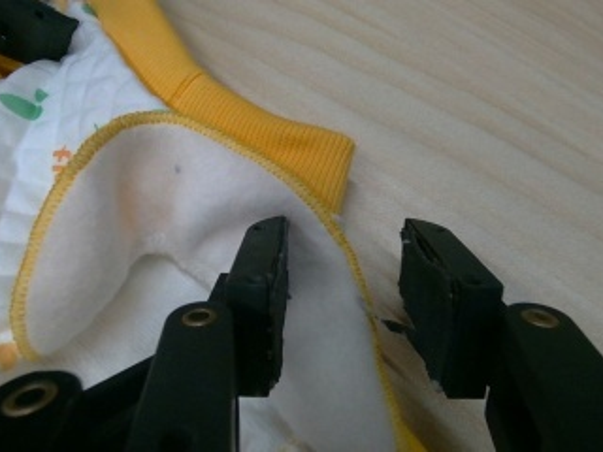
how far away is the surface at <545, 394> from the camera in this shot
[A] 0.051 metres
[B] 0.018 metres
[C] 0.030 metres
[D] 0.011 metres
A
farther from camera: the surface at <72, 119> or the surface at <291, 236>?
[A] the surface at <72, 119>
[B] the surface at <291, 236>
A
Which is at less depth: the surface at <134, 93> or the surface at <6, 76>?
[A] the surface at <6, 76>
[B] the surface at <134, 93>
B
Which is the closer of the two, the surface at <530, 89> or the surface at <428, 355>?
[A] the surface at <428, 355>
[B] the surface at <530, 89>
A
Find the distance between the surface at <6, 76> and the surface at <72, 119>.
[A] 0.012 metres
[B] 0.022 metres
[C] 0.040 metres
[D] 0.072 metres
C
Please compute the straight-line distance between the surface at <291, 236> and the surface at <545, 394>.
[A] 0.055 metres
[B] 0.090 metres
A
